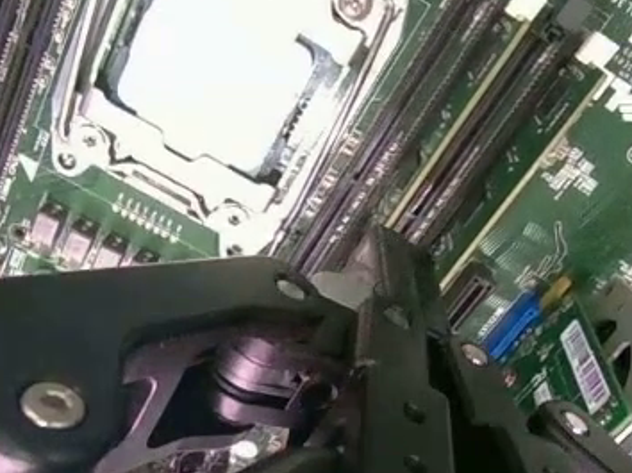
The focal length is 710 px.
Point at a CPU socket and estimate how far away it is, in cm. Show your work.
Location: (229, 49)
Edges: (76, 23), (355, 112)
Size in pixels = sqrt((355 - 76)^2 + (112 - 23)^2) = 293 px
Real size: about 7.8 cm
Distance = focal length * real size / size in pixels = 710 * 7.8 / 293 = 18.9 cm
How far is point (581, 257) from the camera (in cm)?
21.4
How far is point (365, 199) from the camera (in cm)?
20.7
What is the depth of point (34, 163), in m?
0.211
